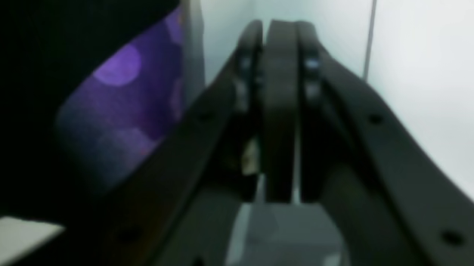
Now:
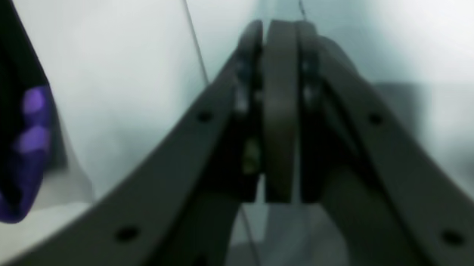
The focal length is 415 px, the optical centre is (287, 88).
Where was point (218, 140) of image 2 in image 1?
on the gripper
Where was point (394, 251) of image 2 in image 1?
on the gripper
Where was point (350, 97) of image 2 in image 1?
on the gripper
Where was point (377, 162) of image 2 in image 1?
on the gripper
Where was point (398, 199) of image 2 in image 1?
on the gripper
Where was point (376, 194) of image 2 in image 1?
on the gripper
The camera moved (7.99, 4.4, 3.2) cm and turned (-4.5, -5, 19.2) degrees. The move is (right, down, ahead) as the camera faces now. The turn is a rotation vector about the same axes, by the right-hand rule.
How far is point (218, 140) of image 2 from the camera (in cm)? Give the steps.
Match in image 1: it moves with the camera, so can't triangulate
Depth by eye ~ 7.7 cm
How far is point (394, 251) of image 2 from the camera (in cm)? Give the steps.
Match in image 1: it moves with the camera, so can't triangulate
Depth by eye ~ 6.5 cm
